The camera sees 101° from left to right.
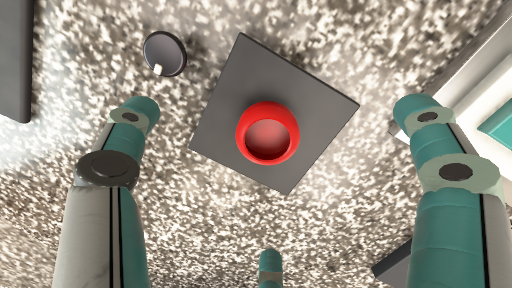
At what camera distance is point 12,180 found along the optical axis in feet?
0.966

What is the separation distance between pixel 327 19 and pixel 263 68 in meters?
0.070

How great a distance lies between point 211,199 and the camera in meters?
0.287

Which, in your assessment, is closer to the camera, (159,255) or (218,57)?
(218,57)

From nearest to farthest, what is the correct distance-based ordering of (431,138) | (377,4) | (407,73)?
1. (431,138)
2. (377,4)
3. (407,73)

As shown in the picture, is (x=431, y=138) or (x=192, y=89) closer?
(x=431, y=138)

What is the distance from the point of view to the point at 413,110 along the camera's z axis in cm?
9.4

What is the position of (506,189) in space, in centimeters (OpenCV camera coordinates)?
(27.6, 5.0, 23.3)

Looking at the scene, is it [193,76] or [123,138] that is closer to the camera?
[123,138]

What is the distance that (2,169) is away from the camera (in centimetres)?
28.6

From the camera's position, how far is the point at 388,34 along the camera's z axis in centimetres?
18.7

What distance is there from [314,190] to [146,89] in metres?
0.228

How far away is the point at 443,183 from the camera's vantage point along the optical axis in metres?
0.061

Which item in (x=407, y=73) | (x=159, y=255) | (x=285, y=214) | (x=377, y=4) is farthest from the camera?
(x=159, y=255)

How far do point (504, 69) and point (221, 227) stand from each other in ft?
1.121

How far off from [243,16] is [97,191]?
183 mm

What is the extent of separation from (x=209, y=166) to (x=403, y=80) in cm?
22.7

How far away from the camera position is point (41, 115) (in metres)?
0.245

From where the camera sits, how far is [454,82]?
0.187 metres

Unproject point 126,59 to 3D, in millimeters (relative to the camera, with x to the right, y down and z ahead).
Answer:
(-129, -84, 211)

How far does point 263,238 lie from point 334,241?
0.341 ft

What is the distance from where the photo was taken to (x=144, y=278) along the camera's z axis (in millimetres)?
52

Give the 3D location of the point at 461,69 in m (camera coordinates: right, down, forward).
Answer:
(0.177, -0.064, 0.182)
